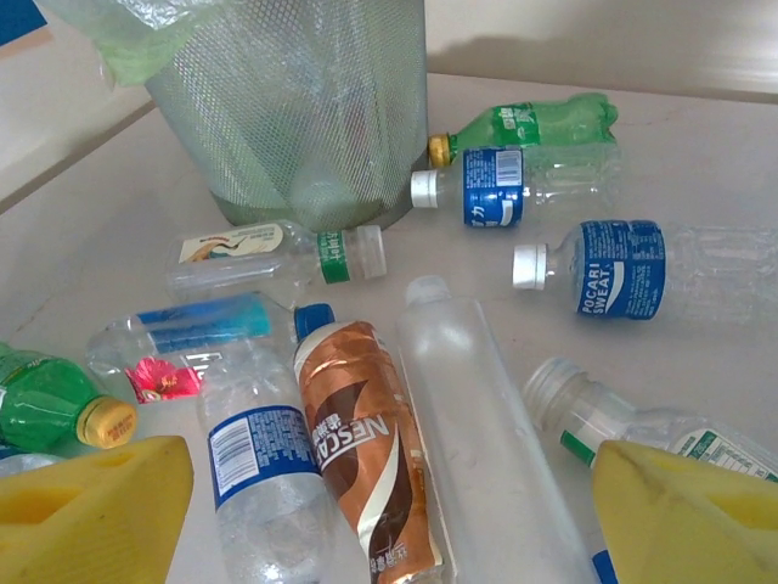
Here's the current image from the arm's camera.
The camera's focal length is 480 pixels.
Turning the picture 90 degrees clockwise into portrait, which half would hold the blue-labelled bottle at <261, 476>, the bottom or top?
top
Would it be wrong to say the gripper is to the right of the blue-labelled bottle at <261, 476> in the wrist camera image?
no
